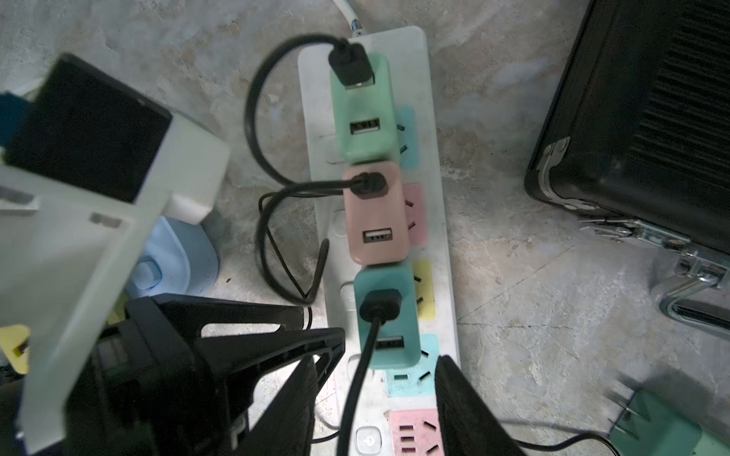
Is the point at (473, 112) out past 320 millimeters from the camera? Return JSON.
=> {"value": false}
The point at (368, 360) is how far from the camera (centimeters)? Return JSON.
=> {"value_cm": 8.2}
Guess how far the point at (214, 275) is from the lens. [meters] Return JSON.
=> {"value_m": 0.188}
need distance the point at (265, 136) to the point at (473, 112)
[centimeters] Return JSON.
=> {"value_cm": 14.8}
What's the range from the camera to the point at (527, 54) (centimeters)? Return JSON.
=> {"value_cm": 17.1}
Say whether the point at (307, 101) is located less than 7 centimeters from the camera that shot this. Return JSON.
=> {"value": false}
